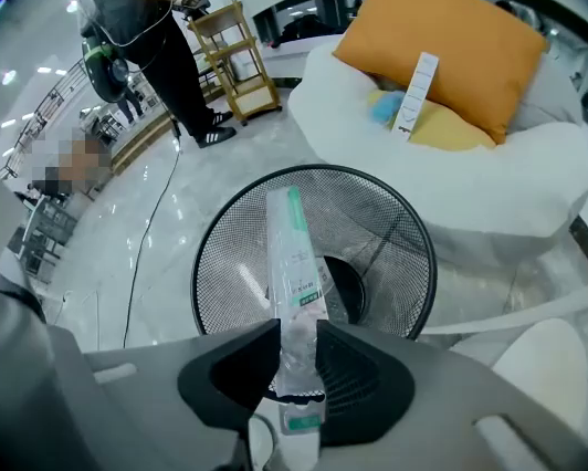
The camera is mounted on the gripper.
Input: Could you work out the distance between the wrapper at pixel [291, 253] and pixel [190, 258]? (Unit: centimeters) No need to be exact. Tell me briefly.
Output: Close to 52 cm.
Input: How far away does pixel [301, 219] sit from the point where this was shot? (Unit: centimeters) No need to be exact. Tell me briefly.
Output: 16 cm, roughly.
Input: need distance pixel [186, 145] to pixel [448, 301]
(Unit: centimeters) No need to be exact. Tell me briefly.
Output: The distance is about 166 cm.
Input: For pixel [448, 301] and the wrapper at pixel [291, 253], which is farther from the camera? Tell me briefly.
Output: Pixel [448, 301], I'd say.
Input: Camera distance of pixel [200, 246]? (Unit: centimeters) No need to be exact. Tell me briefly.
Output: The camera is 18 cm from pixel [200, 246].
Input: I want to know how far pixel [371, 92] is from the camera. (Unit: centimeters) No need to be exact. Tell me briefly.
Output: I'd say 36 cm.
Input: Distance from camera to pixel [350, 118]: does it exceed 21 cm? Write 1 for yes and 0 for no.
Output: 1
